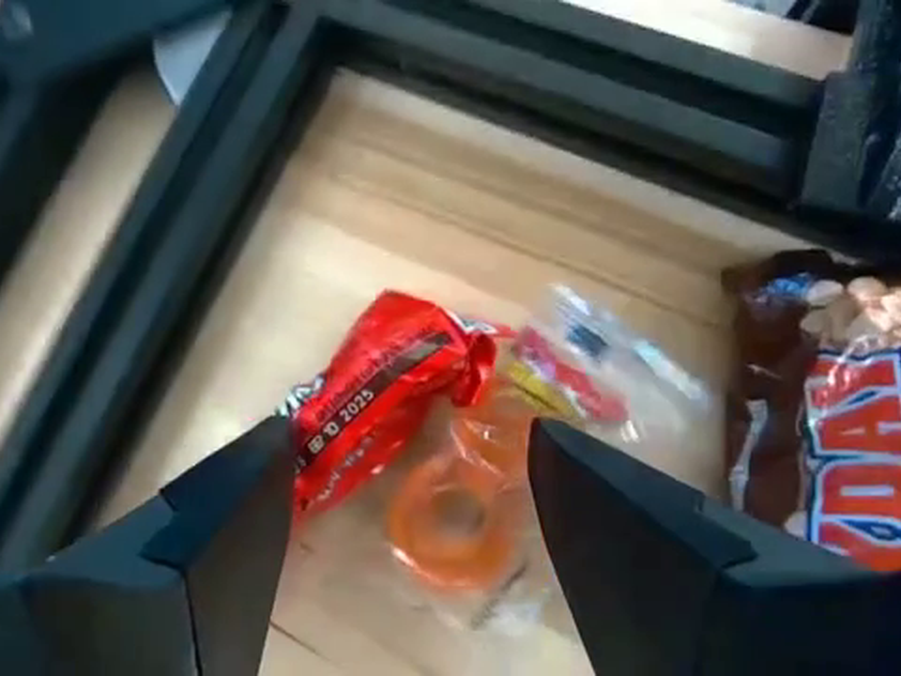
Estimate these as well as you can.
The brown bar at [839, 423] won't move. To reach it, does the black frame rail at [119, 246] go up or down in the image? down
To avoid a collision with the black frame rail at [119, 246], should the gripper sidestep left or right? right
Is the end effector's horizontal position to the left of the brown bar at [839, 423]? yes
